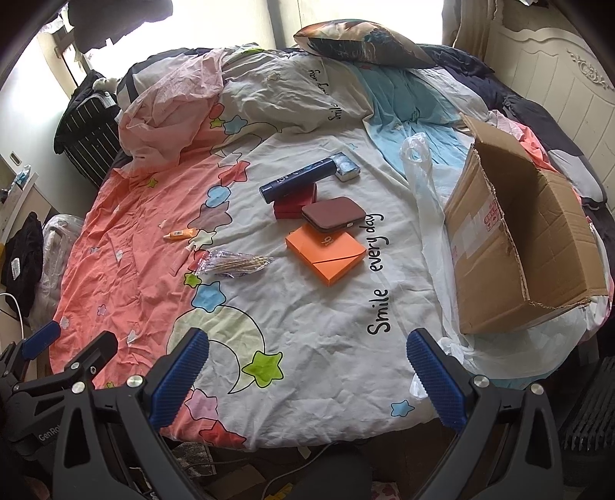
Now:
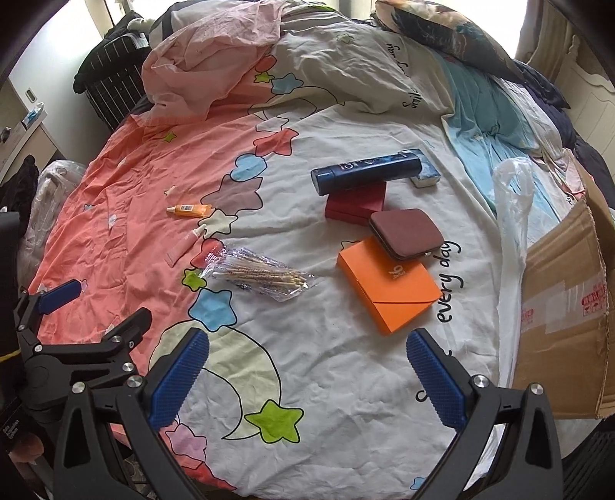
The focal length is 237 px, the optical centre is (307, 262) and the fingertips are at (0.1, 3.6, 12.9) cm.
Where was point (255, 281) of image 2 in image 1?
[234, 269]
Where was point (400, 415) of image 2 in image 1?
[358, 346]
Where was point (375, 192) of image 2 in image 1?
[306, 192]
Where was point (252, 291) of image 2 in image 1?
[233, 277]
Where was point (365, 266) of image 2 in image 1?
[304, 242]
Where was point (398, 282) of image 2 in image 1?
[328, 247]
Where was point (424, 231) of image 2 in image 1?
[345, 210]
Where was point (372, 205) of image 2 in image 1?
[304, 202]
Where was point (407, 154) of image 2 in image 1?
[324, 160]
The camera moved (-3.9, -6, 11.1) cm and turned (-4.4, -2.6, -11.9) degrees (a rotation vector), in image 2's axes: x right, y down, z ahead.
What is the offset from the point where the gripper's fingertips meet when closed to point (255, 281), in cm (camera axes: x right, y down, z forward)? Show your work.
Match in image 1: (234, 269)
Lens distortion: small
With the camera's turn undone = (234, 269) rotated by (4.4, 2.6, 11.9) degrees = (247, 237)
Parallax in y = 237 - 281 = -44 px
Pixels from centre = 237 - 262 = -25 px
Depth = (focal length × move down - pixels from centre × move ahead) / parallax = (237 × (-6) - (-25) × 11.1) / (-44) = (-1422 - (-277.5)) / (-44) = -1144.5 / (-44) = 26.0 cm
Right of the camera = (x - centre x) × depth / focal length = (255 - 307) × 26.0 / 237 = -5.7 cm
Down from the camera = (y - centre y) × depth / focal length = (281 - 262) × 26.0 / 237 = 2.1 cm
From the fingertips = (right, down, depth) - fingertips = (-5.7, 2.1, 26.0) - (0.1, 3.6, 12.9) = (-5.8, -1.5, 13.1) cm
Is that point where the fingertips would close? no
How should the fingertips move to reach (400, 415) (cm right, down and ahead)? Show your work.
Match in image 1: (358, 346)
Lens distortion: too large to triangulate
Estimated depth ≈ 20.2 cm
Right of the camera ≈ 10.0 cm
Down from the camera ≈ 16.4 cm
From the fingertips = (right, down, depth) - fingertips = (10.0, 16.4, 20.2) - (0.1, 3.6, 12.9) = (9.9, 12.8, 7.3) cm
Is that point where the fingertips would close? no
